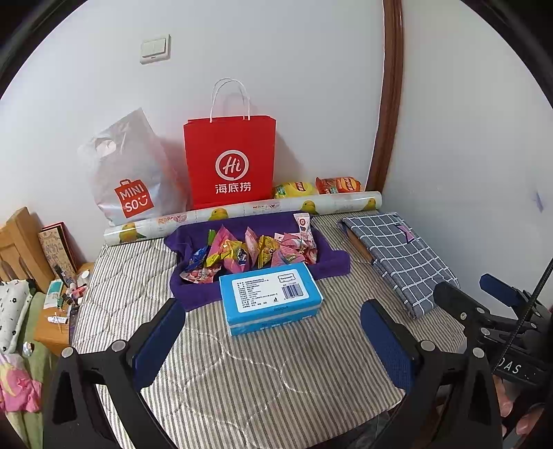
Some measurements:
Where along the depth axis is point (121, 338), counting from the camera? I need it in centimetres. It's about 28 cm away.
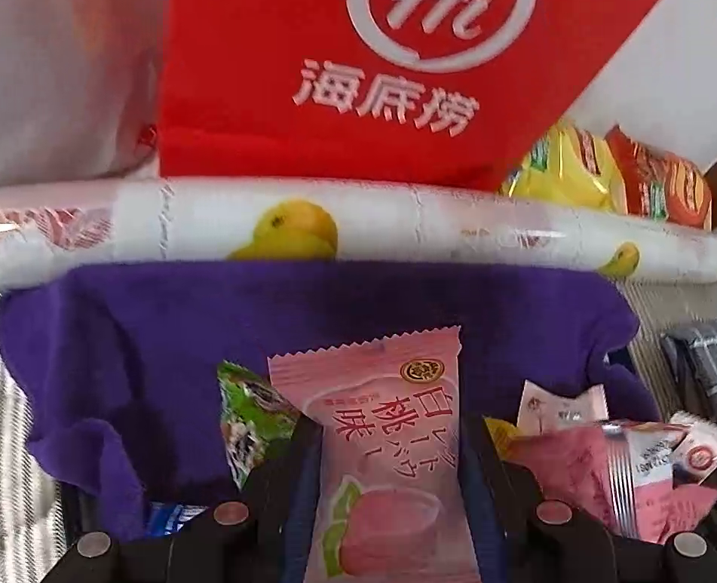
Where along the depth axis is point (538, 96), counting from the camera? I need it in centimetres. It's about 23 cm away.
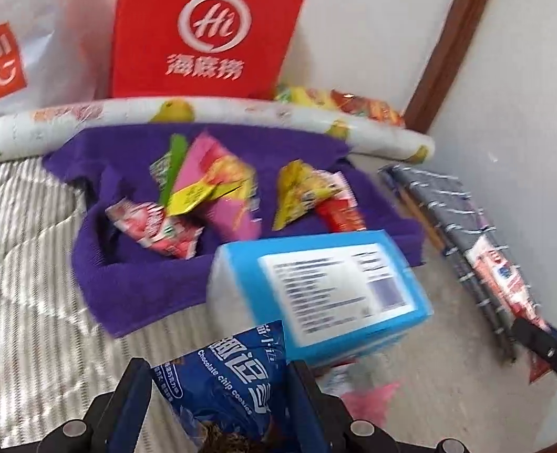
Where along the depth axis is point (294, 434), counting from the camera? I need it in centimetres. It's about 10 cm away.
